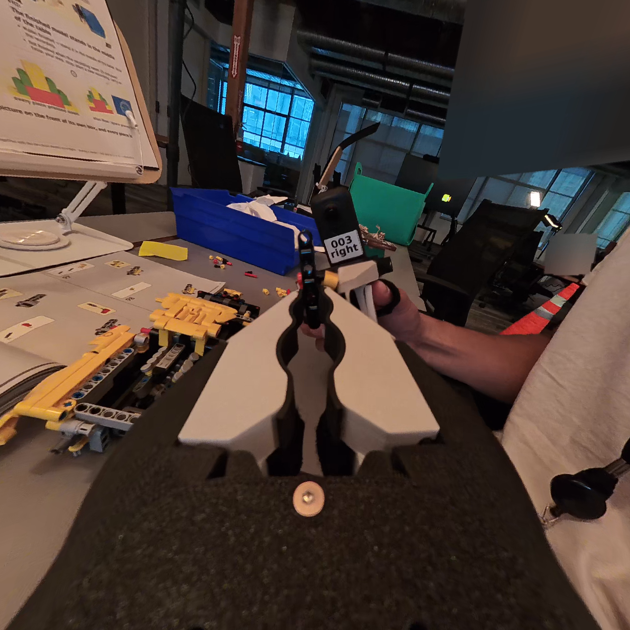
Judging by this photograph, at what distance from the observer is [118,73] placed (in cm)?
40.1

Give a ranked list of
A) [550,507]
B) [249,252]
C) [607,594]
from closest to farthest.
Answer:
[607,594]
[550,507]
[249,252]

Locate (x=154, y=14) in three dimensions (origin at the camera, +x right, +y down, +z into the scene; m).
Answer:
(-2.191, -4.094, 3.598)

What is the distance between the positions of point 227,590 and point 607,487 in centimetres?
29.0

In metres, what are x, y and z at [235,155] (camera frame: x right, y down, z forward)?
(-0.465, -0.939, 1.552)

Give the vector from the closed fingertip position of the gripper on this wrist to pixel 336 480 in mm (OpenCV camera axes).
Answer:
(4, 47, -100)

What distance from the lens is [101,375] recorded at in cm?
18.7

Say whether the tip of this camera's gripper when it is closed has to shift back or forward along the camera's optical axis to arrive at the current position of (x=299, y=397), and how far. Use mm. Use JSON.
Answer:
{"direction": "forward", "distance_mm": 125}

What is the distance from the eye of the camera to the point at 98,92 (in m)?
0.374

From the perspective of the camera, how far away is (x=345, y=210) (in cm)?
28.4

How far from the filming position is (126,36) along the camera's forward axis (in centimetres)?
343.2

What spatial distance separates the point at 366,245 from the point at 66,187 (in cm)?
352.9

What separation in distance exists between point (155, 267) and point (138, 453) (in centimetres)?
45.5

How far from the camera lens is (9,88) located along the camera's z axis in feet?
0.941

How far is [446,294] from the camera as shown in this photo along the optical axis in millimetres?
1057

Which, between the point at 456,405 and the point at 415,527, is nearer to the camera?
the point at 415,527

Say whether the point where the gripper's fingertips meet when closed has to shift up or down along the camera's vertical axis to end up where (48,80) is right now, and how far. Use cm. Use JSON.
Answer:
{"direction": "up", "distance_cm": 27.0}

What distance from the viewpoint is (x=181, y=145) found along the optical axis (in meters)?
4.282

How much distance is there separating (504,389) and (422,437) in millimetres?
380

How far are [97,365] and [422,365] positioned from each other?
217 millimetres

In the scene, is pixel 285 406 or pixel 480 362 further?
pixel 480 362

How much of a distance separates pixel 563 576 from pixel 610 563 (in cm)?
24.6

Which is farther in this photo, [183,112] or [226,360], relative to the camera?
[183,112]

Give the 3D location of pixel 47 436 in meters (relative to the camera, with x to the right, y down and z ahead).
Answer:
(-0.186, 0.084, 0.184)

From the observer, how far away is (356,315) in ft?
0.359

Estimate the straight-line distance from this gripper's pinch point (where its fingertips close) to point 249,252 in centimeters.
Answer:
44.6

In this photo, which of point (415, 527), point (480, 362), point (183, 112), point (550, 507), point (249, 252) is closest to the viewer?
point (415, 527)
